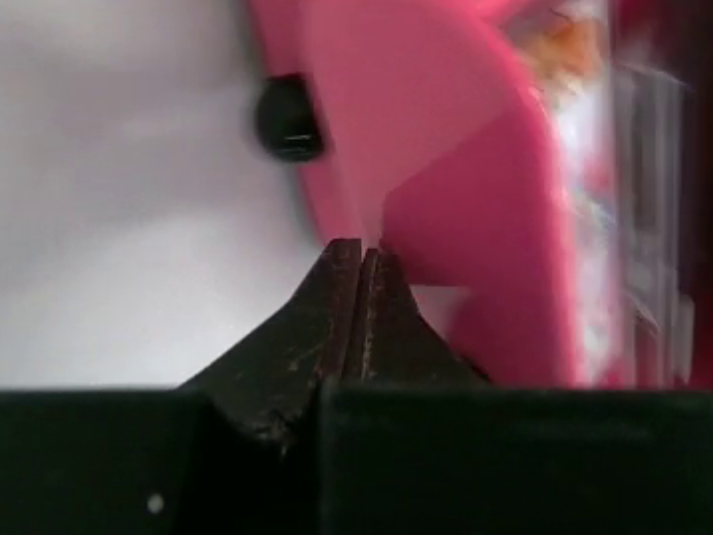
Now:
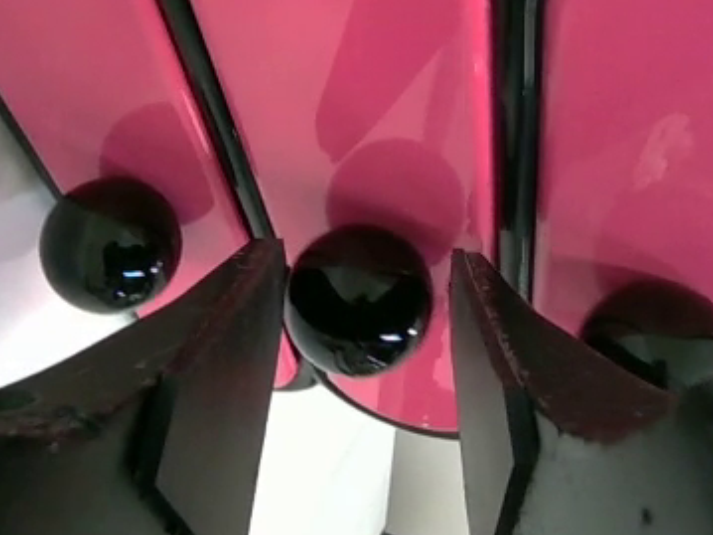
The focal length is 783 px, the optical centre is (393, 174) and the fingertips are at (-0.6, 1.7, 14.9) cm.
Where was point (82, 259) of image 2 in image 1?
[270, 126]
